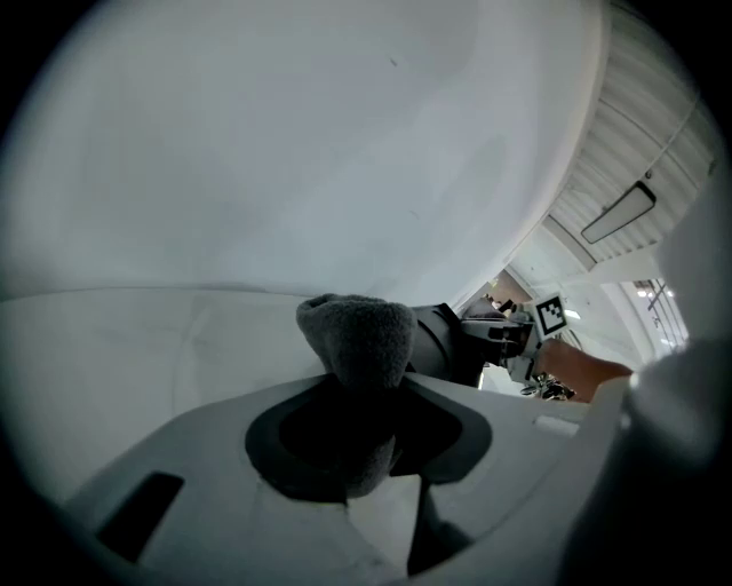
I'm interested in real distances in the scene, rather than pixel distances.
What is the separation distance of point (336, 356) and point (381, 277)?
0.276 metres

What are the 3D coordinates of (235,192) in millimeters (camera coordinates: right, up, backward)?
(-99, 75, -102)

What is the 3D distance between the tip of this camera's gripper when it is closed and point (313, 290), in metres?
0.182

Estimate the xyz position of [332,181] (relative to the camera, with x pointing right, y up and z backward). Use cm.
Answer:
(-3.1, 10.1, -14.3)

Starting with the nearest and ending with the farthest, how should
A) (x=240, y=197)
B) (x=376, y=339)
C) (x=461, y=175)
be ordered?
(x=376, y=339) < (x=240, y=197) < (x=461, y=175)

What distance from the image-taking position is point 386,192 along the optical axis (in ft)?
0.611

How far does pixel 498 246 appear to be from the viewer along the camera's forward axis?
2.731 feet

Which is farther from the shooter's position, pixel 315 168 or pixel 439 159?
pixel 439 159

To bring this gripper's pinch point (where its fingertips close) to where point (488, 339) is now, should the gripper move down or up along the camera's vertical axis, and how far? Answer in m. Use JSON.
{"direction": "down", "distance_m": 0.031}

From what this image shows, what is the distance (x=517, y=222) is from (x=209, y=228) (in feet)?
3.834

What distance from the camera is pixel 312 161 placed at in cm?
11.9

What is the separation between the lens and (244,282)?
0.172 meters

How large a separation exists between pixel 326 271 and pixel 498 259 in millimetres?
1516

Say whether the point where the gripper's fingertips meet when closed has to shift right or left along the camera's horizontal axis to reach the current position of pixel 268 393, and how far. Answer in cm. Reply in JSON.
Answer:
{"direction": "left", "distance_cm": 5.6}

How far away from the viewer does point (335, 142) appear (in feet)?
0.375

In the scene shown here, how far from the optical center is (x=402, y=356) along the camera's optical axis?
87 millimetres

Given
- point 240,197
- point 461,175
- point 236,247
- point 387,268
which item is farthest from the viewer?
point 387,268

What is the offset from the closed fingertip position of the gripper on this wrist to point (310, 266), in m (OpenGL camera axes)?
(-0.079, 0.085, -0.106)

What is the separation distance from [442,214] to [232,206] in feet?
1.020

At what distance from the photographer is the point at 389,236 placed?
25.8cm

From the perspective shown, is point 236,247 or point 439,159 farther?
point 439,159

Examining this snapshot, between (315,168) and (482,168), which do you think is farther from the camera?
(482,168)

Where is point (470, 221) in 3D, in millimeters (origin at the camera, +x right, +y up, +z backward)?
(263, 174, -378)

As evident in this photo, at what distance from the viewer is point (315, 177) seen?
131 mm

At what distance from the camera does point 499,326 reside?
25.0cm

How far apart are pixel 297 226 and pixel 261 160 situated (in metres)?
0.072
